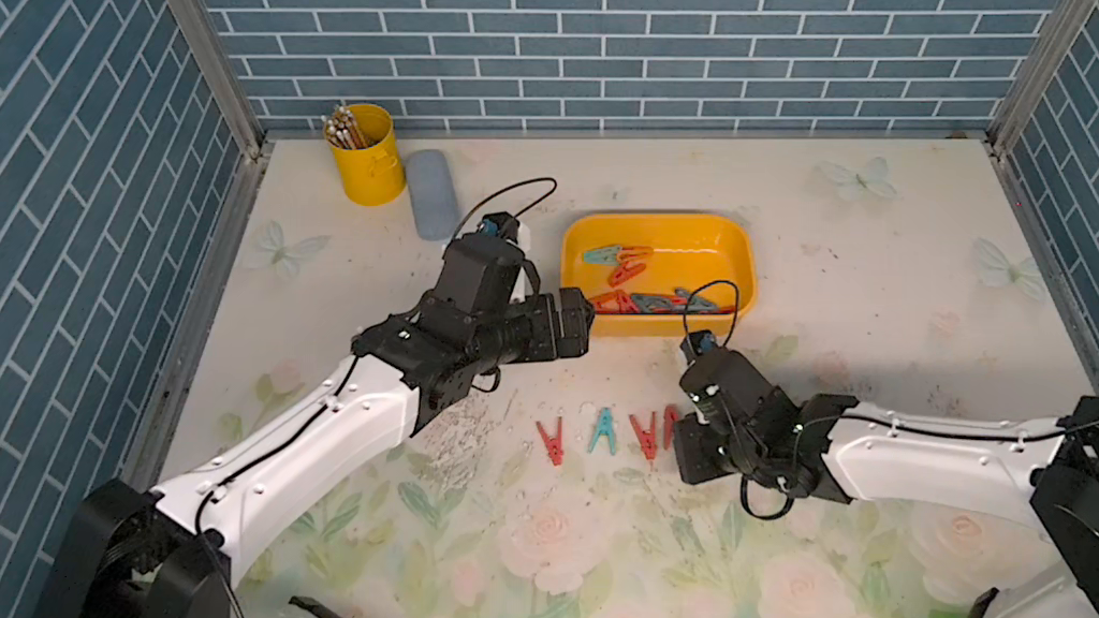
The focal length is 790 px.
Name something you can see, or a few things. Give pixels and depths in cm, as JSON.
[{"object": "blue-grey fabric case", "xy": [435, 197], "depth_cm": 112.5}, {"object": "pens in cup", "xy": [340, 129], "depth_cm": 100.0}, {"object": "yellow pen cup", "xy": [372, 173], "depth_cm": 107.7}]
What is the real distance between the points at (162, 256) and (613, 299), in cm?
58.9
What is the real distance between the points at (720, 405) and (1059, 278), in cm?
69.6
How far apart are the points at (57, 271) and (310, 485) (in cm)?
50.4
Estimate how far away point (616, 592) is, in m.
0.818
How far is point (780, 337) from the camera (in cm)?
100.8
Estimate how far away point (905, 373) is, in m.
0.984
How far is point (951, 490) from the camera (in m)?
0.546
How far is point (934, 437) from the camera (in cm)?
56.2
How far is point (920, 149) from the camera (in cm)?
123.0
